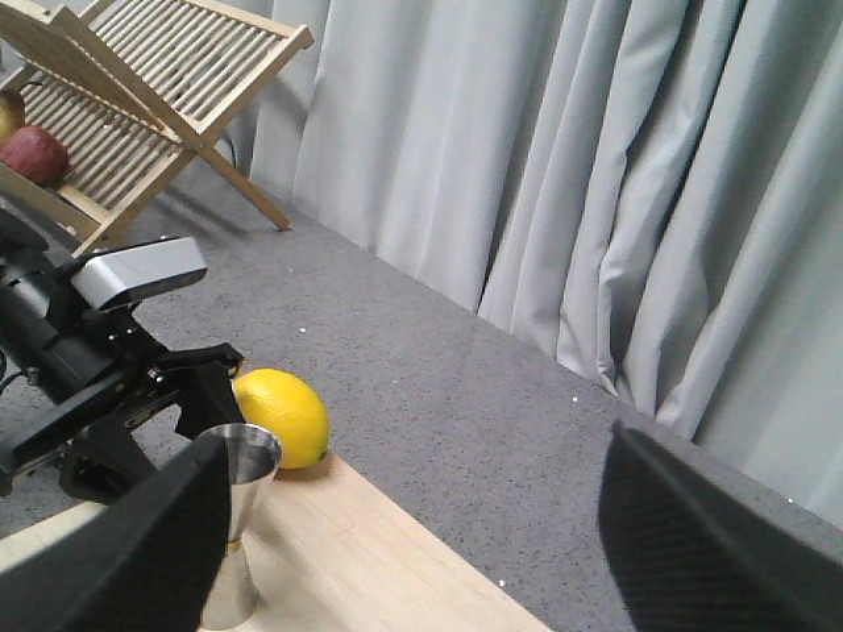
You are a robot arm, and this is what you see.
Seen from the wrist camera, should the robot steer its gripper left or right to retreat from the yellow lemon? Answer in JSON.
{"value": "right"}

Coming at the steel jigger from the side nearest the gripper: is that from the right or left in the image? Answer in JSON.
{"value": "right"}

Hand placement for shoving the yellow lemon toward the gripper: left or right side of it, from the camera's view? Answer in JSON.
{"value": "left"}

